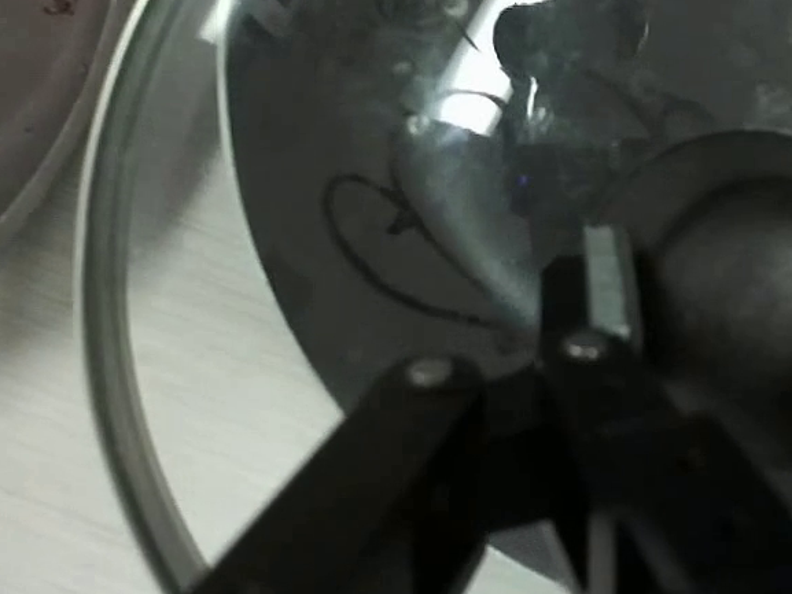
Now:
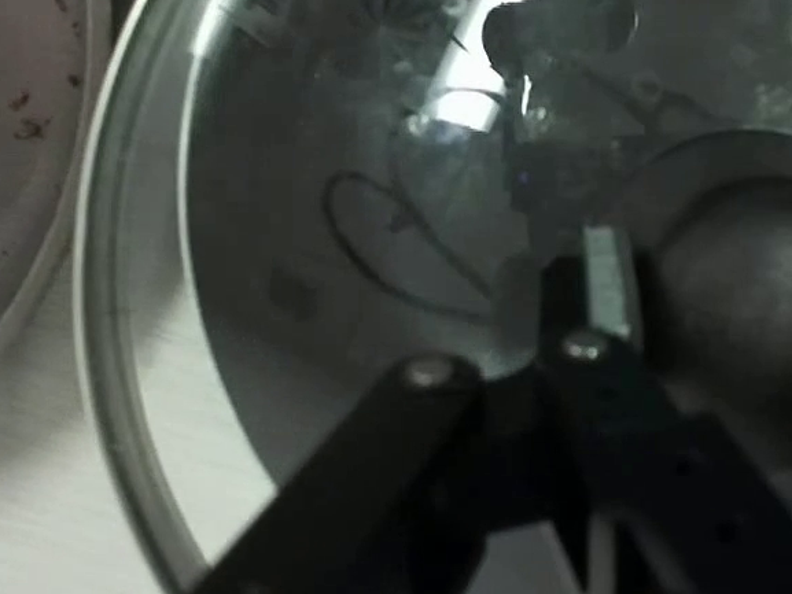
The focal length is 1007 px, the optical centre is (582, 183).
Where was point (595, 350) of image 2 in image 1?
on the gripper
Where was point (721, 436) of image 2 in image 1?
on the gripper
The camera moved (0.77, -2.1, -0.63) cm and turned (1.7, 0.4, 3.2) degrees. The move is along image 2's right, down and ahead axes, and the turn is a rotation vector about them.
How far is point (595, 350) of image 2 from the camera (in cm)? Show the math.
Match in image 1: it moves with the camera, so can't triangulate
Estimated depth ≈ 12.5 cm
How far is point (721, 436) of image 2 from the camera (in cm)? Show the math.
Match in image 1: it moves with the camera, so can't triangulate
Estimated depth ≈ 10.2 cm
